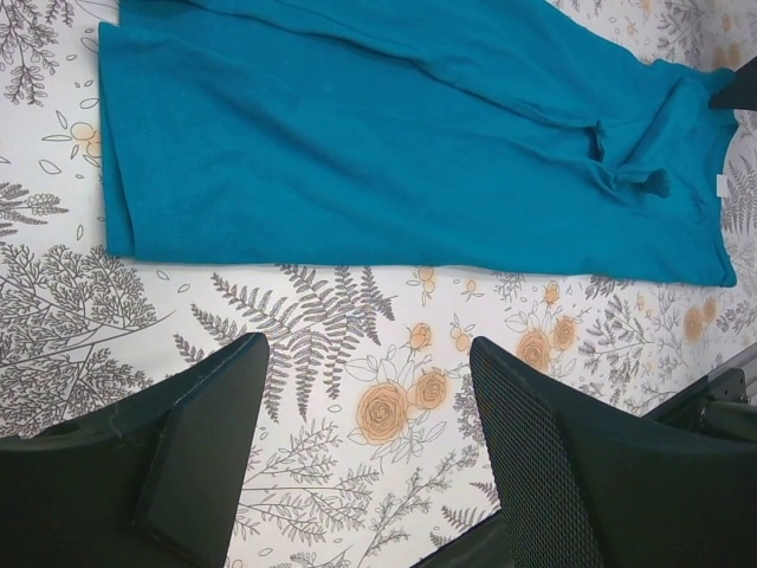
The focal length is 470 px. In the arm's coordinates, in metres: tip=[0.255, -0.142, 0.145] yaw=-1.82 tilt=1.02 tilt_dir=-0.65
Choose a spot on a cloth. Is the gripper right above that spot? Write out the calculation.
Cloth: at (434, 133)
Where the gripper would land: (245, 325)
Error right in the picture ≈ 0.128 m
Error up in the picture ≈ 0.130 m
Picture right, in the arm's axes = (cos(yaw), sin(yaw)) = (cos(-1.82), sin(-1.82)) = (-0.247, -0.969)
Picture up, in the arm's axes = (-sin(yaw), cos(yaw)) = (0.969, -0.247)
Move = error right × picture right + error up × picture up = 0.128 × (-0.247, -0.969) + 0.130 × (0.969, -0.247) = (0.094, -0.156) m
Goal = tip + move = (0.255, -0.142) + (0.094, -0.156) = (0.349, -0.298) m
Length of the move = √(0.094² + (-0.156)²) = 0.182 m
Lined up (within 0.02 m)? 0.182 ≥ 0.02, so no
